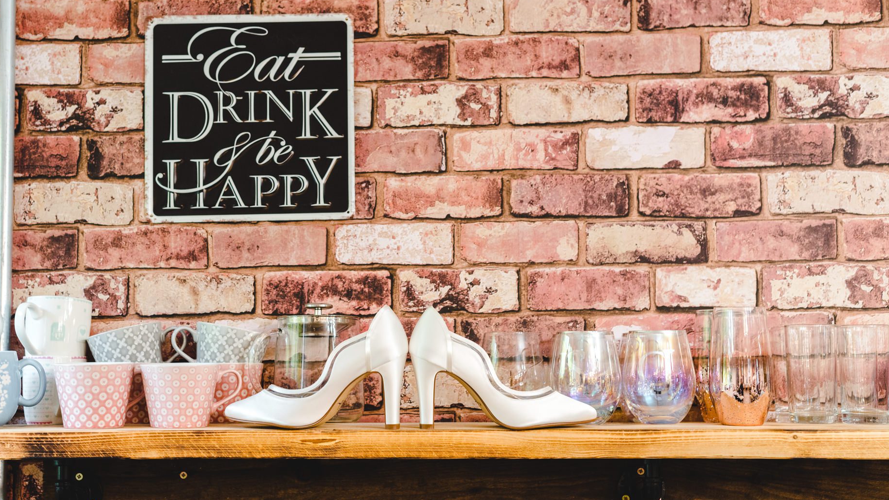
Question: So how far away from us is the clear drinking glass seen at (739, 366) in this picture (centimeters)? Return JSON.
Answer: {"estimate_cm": 104.5}

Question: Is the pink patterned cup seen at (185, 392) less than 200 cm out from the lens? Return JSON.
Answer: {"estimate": true}

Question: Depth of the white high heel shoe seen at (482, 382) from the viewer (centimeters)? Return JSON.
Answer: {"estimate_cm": 102.0}

